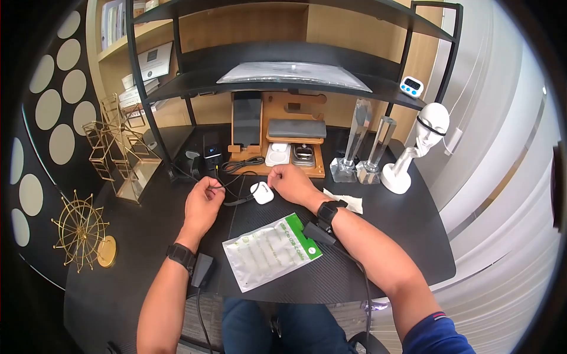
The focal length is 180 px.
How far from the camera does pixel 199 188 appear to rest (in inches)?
14.11

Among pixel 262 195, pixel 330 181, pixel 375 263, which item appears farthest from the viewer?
pixel 330 181

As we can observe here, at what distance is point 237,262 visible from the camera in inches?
12.50

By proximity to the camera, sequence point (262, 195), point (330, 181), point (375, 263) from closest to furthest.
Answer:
point (375, 263) < point (262, 195) < point (330, 181)

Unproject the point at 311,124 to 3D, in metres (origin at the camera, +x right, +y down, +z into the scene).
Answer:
(0.065, -0.171, 0.479)

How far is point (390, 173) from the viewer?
472 millimetres

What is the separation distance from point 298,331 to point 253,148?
0.54 m

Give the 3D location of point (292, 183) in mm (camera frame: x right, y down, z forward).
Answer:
(10, -7, 376)

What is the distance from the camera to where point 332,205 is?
336 mm

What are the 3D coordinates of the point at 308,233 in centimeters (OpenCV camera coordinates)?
(4.1, 9.4, 36.0)

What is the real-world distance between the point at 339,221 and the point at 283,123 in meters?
0.30

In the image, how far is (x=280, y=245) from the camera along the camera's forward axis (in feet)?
1.17

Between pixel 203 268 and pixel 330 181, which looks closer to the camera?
pixel 203 268

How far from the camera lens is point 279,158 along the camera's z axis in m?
0.49

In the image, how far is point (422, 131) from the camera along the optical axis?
1.090 ft

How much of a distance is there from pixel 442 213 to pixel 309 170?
446 millimetres

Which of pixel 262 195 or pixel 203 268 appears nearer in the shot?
pixel 203 268

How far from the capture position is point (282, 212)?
16.16 inches

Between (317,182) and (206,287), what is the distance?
1.230 ft

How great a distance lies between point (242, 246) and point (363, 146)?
46.9 cm

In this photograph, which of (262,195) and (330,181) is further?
(330,181)

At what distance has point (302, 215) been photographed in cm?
40.5

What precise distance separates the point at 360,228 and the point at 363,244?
0.101 feet
